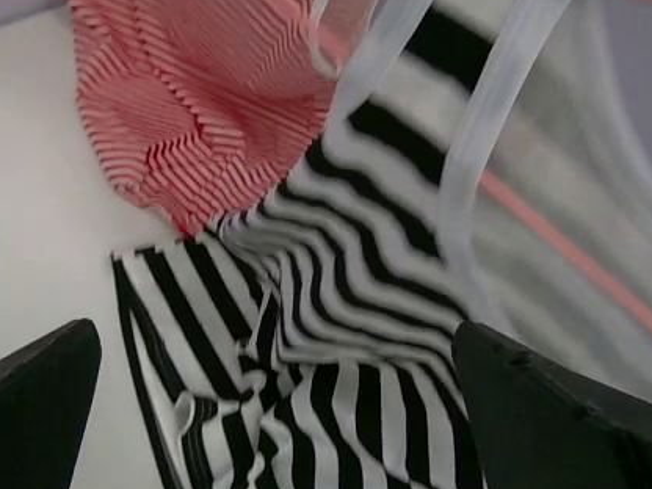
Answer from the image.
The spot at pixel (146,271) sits 0.56 metres from the camera.
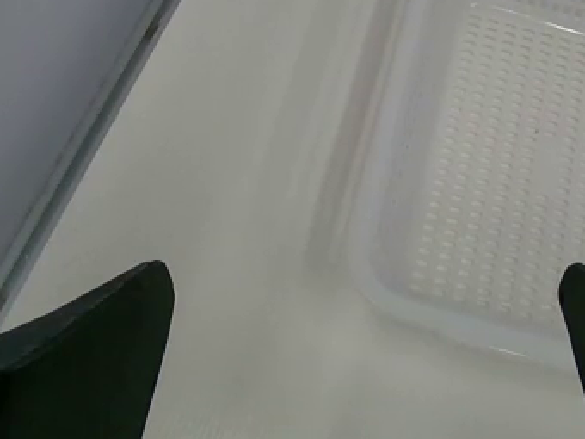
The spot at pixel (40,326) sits 0.11 metres from the camera.
